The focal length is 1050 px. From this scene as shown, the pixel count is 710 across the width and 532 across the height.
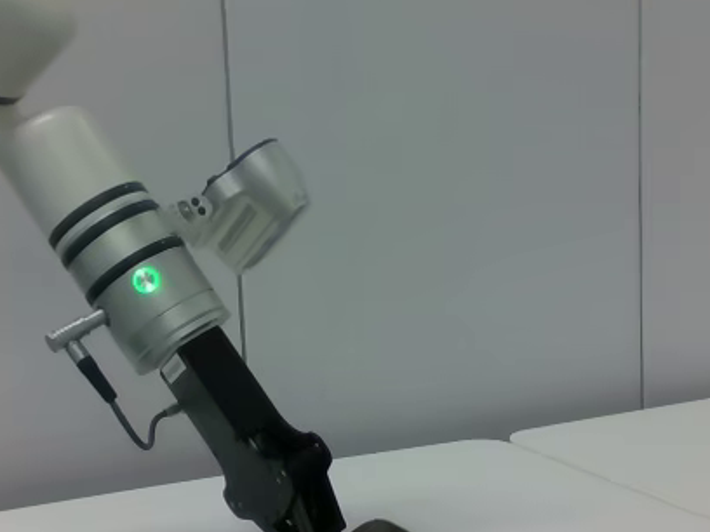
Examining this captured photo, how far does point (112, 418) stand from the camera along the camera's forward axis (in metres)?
0.84

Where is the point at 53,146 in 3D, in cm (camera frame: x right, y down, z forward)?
(-16.1, -6.4, 55.8)

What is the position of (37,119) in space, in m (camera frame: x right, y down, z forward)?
(-0.171, -0.079, 0.562)

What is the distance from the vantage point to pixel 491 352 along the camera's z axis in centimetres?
97.1

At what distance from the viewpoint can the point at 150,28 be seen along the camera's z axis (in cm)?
82.9

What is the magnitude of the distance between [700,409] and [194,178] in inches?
19.80

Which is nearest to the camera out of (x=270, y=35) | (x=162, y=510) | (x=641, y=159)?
(x=162, y=510)

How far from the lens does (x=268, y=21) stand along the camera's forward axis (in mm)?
864

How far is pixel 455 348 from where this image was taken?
957mm

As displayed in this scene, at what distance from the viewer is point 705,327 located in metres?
1.05

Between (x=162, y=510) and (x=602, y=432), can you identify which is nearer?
(x=162, y=510)

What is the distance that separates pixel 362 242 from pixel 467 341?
0.453ft

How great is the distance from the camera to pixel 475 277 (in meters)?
0.96

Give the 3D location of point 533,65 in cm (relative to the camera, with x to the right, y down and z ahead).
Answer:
(15.8, -17.9, 95.6)

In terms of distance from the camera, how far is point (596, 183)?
992 mm

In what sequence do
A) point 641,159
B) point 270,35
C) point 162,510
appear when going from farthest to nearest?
point 641,159, point 270,35, point 162,510

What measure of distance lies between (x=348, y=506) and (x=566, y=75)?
1.497ft

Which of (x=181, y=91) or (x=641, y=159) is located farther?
(x=641, y=159)

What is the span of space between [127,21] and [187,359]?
0.38 m

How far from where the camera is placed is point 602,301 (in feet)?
3.31

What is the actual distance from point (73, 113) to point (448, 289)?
1.494 ft

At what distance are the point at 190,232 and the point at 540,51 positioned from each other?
1.544 feet

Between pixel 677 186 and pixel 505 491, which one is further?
pixel 677 186
